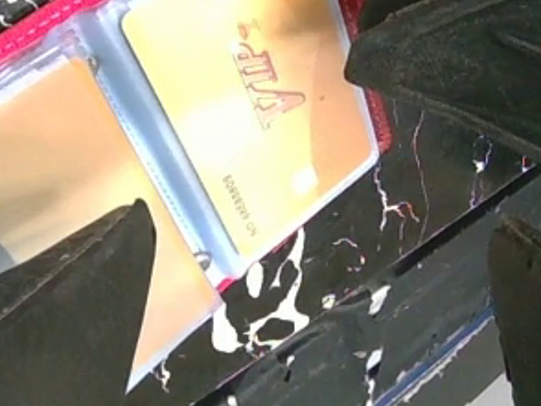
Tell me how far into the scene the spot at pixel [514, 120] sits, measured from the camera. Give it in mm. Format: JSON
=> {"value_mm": 167}
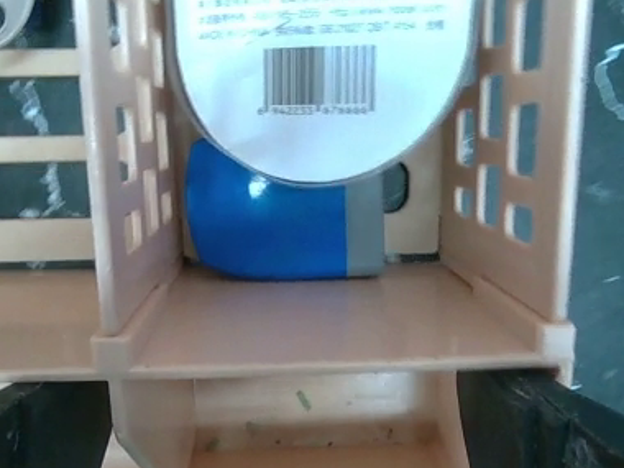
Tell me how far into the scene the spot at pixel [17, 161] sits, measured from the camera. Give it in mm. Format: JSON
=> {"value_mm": 199}
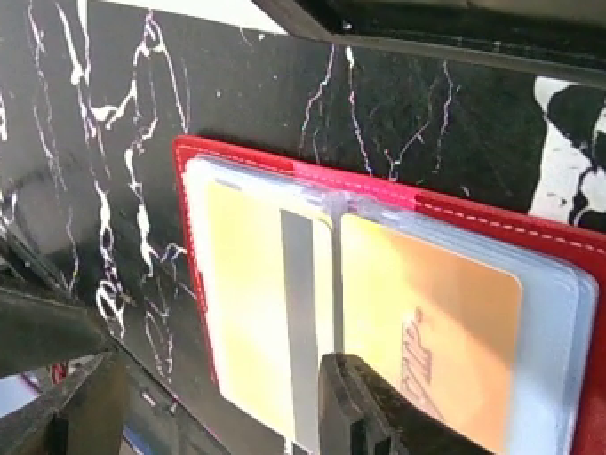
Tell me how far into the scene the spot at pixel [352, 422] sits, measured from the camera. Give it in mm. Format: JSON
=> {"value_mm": 102}
